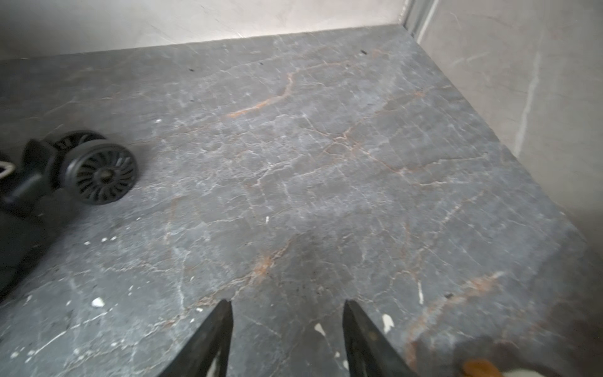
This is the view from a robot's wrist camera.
Looking through the wrist camera, the vertical separation between the gripper's forward line and the round wheel at <99, 169> is 0.023 m up.
To reach the round wheel at <99, 169>, the hand has to go left.
In the gripper's forward direction, the gap from the tips to the round wheel at <99, 169> measures 0.098 m.
